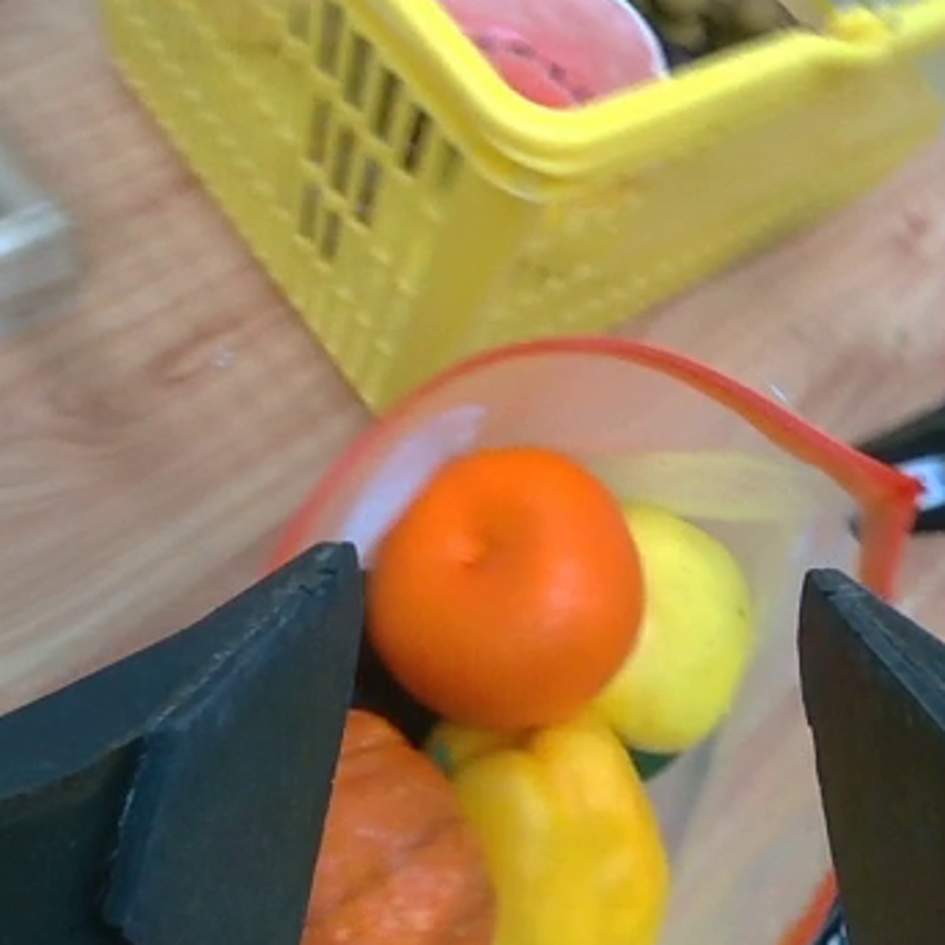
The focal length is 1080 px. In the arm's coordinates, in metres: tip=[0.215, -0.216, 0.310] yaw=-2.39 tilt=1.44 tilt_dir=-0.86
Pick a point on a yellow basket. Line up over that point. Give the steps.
Yellow basket: at (438, 218)
Going straight down, the gripper lands at: (416, 782)
Offset right in the image ≈ -0.010 m, ignoring height (the point only appears right of the landing spot because of the viewpoint)
Offset up in the image ≈ 0.178 m
Image right, in the arm's axes = (cos(yaw), sin(yaw)) = (cos(-2.39), sin(-2.39)) = (-0.731, -0.683)
Image up, in the arm's axes = (-sin(yaw), cos(yaw)) = (0.683, -0.731)
Move = offset right * image right + offset up * image up = -0.010 * (-0.731, -0.683) + 0.178 * (0.683, -0.731) = (0.129, -0.123) m
New position = tip + move = (0.215, -0.216) + (0.129, -0.123) = (0.344, -0.339) m
Distance to move = sqrt(0.129^2 + (-0.123)^2) = 0.178 m
Lined up before moving (within 0.02 m)? 0.178 >= 0.02, so no
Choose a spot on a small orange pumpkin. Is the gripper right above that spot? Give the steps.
Small orange pumpkin: at (402, 910)
Going straight down, the gripper lands at: (416, 782)
Offset right in the image ≈ -0.001 m
Offset up in the image ≈ -0.028 m
Image right, in the arm's axes = (cos(yaw), sin(yaw)) = (cos(-2.39), sin(-2.39)) = (-0.731, -0.683)
Image up, in the arm's axes = (-sin(yaw), cos(yaw)) = (0.683, -0.731)
Move = offset right * image right + offset up * image up = -0.001 * (-0.731, -0.683) + (-0.028) * (0.683, -0.731) = (-0.018, 0.021) m
New position = tip + move = (0.215, -0.216) + (-0.018, 0.021) = (0.197, -0.195) m
Distance to move = sqrt((-0.018)^2 + 0.021^2) = 0.028 m
Lined up (within 0.02 m)? 0.028 >= 0.02, so no
